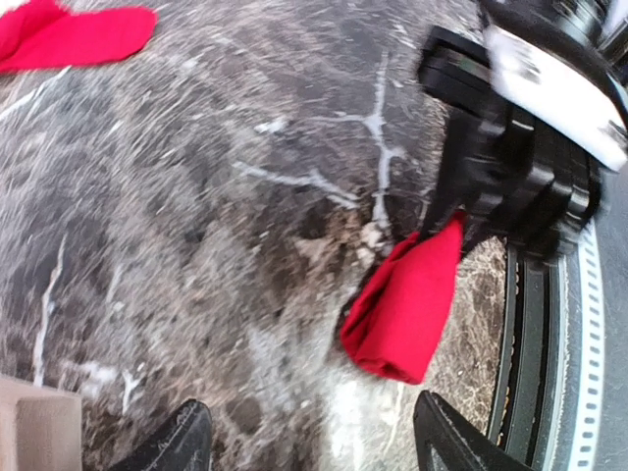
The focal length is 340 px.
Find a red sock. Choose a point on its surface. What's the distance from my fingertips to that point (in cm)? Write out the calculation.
Where the fingertips would meet: pixel (313, 412), depth ~ 9.0 cm
Red sock: pixel (393, 328), depth ~ 12.9 cm
Ahead = object depth - fingertip depth = 12.9 - 9.0 = 3.9 cm
Right of the fingertips ~ 3.3 cm
Down from the fingertips ~ -1.5 cm
Total distance = sqrt(ahead**2 + right**2 + down**2) = sqrt(3.9**2 + 3.3**2 + (-1.5)**2) = 5.3 cm
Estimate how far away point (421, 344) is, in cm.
12.8
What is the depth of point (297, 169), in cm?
18.3
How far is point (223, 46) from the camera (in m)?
0.214
